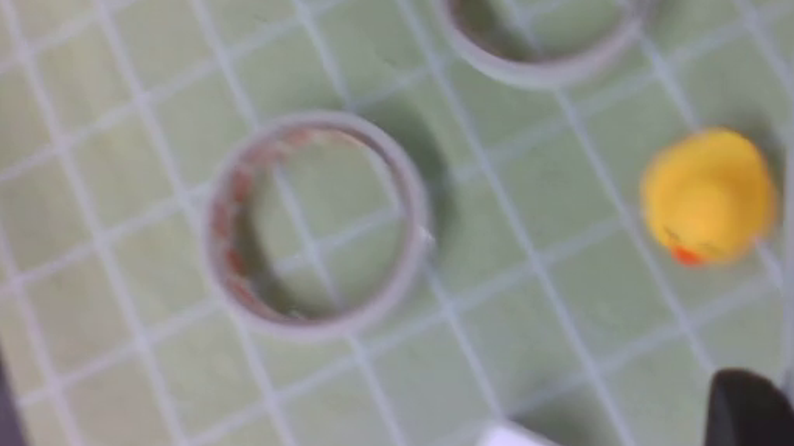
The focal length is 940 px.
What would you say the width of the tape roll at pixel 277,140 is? around 9.3 cm
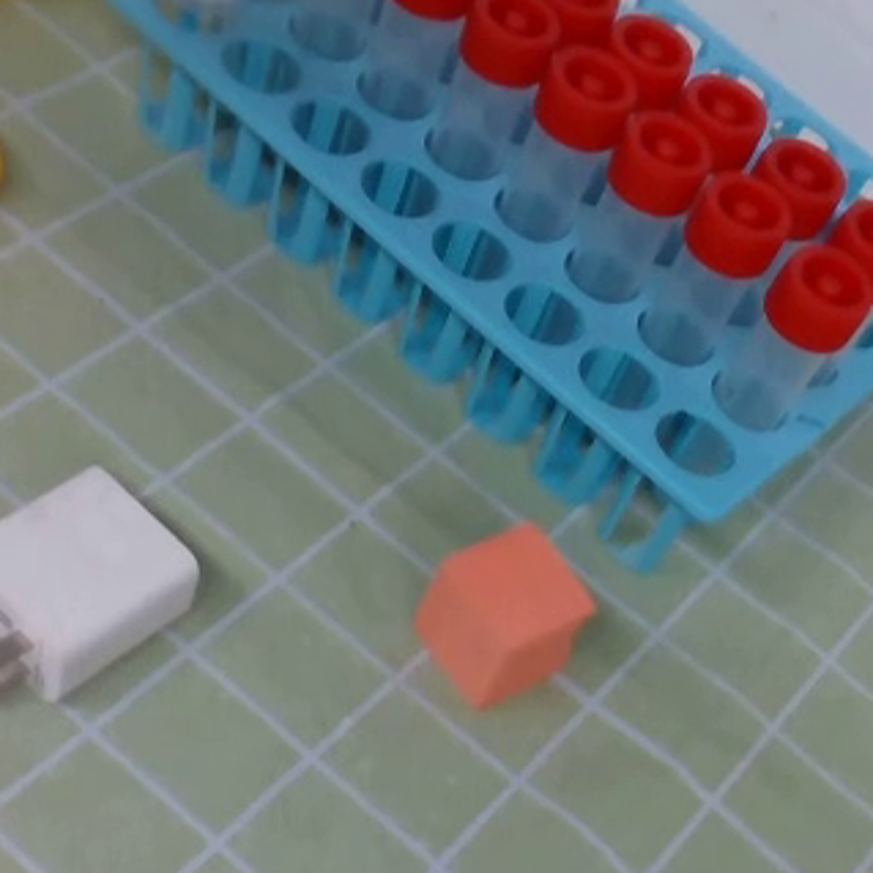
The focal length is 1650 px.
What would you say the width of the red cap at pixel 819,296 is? around 2.7 cm
